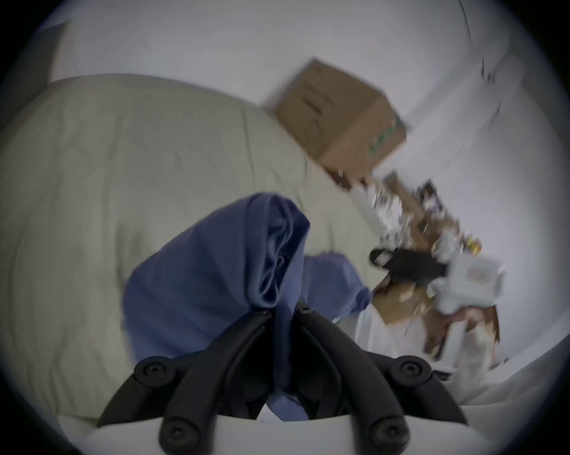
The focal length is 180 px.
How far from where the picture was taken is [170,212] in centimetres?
24.6

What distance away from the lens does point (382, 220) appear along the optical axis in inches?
28.99

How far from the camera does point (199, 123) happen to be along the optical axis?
0.448 metres

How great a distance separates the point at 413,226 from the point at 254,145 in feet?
4.543

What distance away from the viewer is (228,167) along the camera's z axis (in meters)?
0.399

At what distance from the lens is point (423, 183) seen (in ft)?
6.941

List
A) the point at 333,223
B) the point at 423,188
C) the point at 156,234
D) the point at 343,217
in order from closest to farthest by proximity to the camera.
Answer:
1. the point at 156,234
2. the point at 333,223
3. the point at 343,217
4. the point at 423,188

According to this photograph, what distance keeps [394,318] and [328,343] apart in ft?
5.437

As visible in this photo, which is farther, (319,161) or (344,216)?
(319,161)

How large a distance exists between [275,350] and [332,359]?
40 mm

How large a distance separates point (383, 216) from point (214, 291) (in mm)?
835

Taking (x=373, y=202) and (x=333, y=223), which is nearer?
(x=333, y=223)

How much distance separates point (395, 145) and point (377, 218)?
0.656 m

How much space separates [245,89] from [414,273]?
47.69 inches

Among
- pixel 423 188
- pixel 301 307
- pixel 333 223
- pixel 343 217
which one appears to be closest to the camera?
pixel 301 307

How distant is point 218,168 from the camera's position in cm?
37.6

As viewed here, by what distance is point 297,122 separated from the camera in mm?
862

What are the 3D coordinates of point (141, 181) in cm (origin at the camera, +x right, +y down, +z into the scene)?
(-25.4, -8.2, 23.7)

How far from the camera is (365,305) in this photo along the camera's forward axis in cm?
32.5

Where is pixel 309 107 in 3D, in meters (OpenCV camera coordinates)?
(0.133, -0.641, 0.800)

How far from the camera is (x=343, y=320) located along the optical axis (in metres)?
0.316

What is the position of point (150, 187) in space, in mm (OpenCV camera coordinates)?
(-233, -69, 244)

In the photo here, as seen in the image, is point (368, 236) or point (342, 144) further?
point (342, 144)
